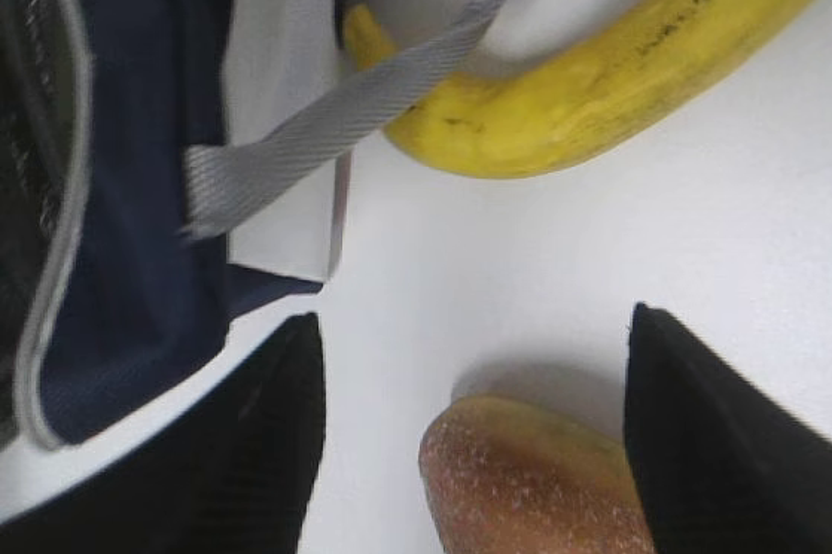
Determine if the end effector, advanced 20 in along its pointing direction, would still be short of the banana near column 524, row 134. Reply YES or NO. NO.
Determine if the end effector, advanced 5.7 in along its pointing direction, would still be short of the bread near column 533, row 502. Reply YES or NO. NO.
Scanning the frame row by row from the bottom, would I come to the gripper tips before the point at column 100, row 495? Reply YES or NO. NO.
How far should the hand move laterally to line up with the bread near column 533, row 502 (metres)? Right by 0.024 m.
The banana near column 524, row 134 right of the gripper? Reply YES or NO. YES.
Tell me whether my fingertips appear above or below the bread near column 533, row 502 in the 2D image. Above.
